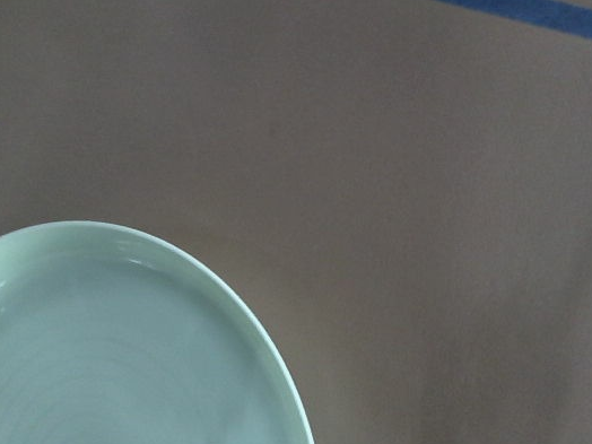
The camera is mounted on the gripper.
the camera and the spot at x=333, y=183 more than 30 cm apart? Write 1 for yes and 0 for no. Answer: 0
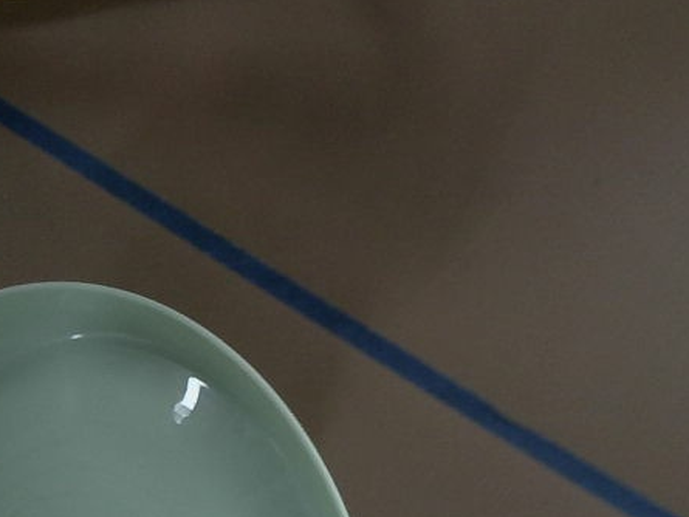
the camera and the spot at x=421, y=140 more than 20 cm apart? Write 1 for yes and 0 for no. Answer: 1
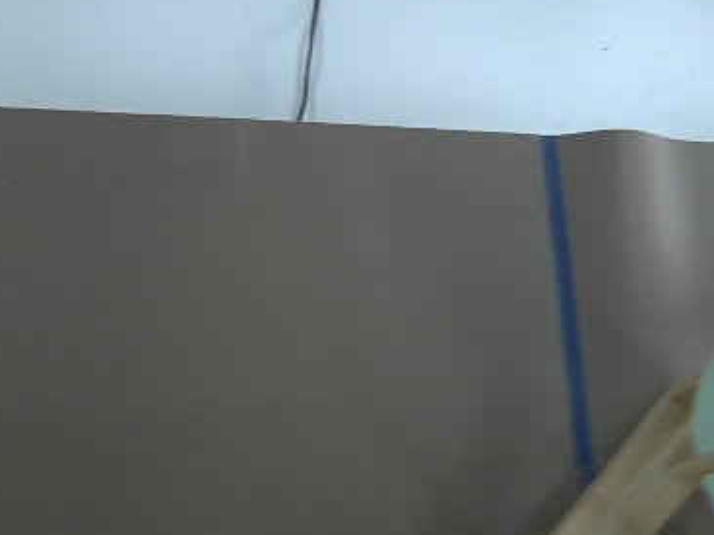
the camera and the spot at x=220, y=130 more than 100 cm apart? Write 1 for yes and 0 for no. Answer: 0
